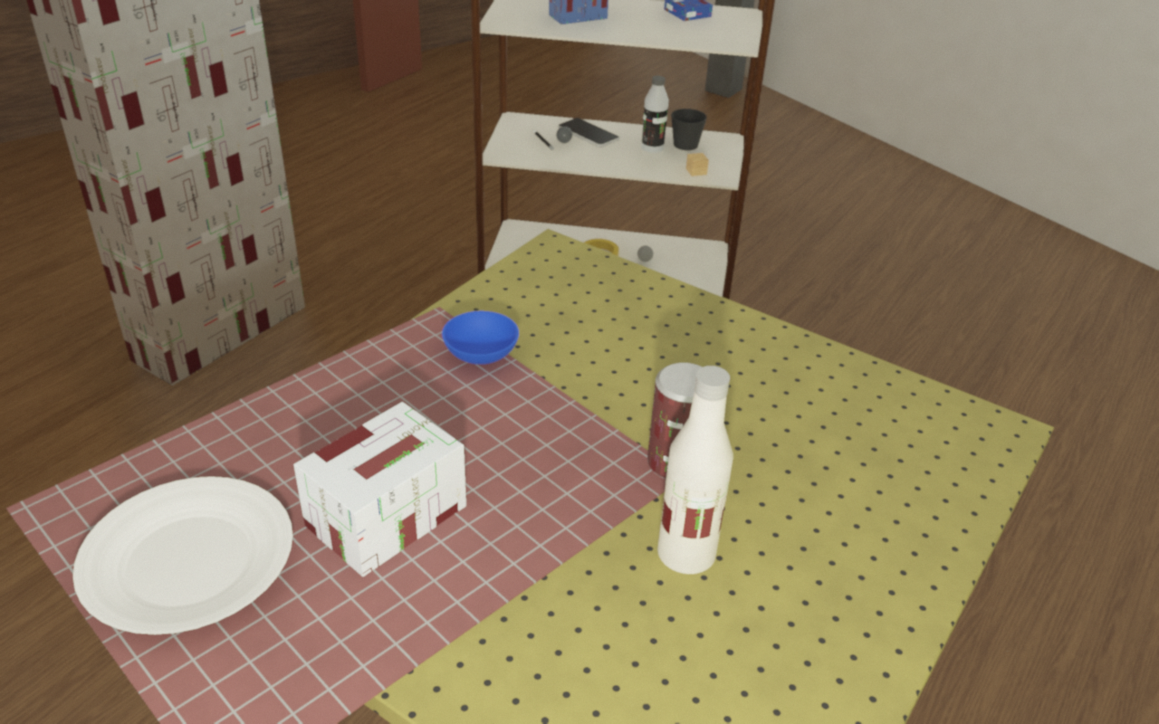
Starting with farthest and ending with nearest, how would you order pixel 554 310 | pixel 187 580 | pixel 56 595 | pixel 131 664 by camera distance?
pixel 56 595 → pixel 554 310 → pixel 187 580 → pixel 131 664

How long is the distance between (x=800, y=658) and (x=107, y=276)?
2206 mm

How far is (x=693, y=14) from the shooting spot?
2290 millimetres

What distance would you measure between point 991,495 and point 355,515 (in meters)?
0.69

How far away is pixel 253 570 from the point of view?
100.0 centimetres

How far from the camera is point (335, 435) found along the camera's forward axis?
1174 mm

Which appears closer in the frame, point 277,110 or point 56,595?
point 56,595

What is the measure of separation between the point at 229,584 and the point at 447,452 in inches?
9.64

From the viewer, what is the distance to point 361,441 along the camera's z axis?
1.04 m

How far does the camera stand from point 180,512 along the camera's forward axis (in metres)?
1.06

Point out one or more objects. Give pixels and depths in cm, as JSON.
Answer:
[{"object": "box", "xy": [381, 487], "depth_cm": 98.5}, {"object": "bottle", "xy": [697, 479], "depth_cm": 95.3}]

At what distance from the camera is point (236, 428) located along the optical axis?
117.7cm

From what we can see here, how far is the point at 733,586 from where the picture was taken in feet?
3.35

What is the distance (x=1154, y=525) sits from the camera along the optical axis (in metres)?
2.41

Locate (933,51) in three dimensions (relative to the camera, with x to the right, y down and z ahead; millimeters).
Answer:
(1295, -1136, 3731)

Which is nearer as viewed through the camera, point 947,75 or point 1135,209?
point 1135,209

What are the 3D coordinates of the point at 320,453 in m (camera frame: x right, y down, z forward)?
(-0.259, 0.092, 1.019)

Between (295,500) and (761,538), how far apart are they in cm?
49.5
